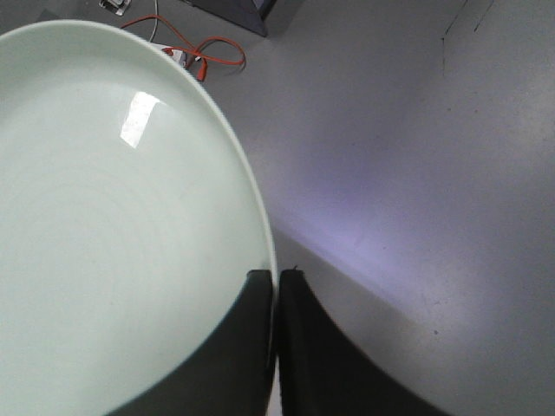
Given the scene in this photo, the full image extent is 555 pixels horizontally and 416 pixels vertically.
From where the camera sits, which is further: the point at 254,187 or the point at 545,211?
the point at 545,211

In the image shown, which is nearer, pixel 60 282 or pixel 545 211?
pixel 60 282

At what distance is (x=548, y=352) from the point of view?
37.14 inches

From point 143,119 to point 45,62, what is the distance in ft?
0.159

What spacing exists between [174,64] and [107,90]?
0.137 feet

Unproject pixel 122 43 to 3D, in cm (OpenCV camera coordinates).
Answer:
(-5.8, -5.6, 16.0)

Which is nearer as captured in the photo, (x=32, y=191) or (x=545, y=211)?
(x=32, y=191)

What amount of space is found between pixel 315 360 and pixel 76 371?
5.20 inches

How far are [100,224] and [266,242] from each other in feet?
0.241

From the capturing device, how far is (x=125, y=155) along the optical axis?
173mm

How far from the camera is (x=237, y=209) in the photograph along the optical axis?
0.518 feet

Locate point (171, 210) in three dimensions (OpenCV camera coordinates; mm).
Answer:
(-41, 6, 166)

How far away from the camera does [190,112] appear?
166 millimetres

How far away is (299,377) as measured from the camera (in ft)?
0.225

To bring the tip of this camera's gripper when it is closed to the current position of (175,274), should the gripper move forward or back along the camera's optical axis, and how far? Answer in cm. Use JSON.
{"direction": "forward", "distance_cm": 4.2}

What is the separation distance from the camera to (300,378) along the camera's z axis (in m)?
0.068

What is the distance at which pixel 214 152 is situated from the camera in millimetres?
163

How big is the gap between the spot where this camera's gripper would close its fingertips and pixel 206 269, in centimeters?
4.7

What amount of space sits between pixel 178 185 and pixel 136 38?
5.5cm

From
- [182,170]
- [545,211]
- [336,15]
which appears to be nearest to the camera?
[182,170]

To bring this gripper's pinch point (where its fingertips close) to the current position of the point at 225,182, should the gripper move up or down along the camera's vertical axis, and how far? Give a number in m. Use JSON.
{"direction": "up", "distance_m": 0.034}

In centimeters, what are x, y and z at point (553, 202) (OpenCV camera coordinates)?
(63.6, 2.1, 99.6)

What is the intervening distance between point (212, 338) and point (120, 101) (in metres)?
0.125

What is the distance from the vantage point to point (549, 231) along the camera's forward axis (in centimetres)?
98.8

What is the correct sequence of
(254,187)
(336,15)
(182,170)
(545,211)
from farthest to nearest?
(336,15)
(545,211)
(182,170)
(254,187)

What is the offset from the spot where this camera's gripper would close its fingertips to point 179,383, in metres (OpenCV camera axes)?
(-0.015, -0.001, -0.055)

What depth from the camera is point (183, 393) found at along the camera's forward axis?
0.205ft
